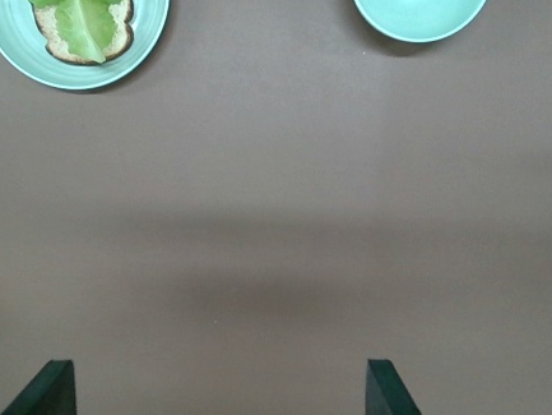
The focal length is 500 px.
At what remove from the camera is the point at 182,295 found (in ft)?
1.83

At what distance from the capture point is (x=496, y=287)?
0.56 meters

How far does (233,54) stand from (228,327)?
30.1 cm

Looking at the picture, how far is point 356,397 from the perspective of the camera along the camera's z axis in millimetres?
578

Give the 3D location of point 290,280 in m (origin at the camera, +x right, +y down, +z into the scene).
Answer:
(0.015, 0.080, 0.554)

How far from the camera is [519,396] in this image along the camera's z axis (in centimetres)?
57.9

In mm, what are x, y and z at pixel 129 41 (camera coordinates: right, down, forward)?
(-152, -172, 497)

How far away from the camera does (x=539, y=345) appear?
56.9 centimetres

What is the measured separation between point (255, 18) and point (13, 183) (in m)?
0.32

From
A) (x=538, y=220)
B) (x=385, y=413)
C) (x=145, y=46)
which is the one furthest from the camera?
(x=538, y=220)

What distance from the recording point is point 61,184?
21.11 inches

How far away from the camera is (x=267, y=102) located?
1.711ft

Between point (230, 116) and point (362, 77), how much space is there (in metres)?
0.15

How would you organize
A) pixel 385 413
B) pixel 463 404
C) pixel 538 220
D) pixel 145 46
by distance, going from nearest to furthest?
pixel 385 413 → pixel 145 46 → pixel 538 220 → pixel 463 404

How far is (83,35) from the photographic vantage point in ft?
1.53

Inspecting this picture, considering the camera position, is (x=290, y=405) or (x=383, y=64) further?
(x=290, y=405)

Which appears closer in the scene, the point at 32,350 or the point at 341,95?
the point at 341,95

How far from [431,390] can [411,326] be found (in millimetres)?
80

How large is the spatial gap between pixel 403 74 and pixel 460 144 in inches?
3.80

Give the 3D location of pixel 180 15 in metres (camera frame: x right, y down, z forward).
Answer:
(-0.101, -0.202, 0.506)

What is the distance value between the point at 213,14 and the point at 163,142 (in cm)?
14.5

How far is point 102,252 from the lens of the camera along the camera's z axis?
549 mm
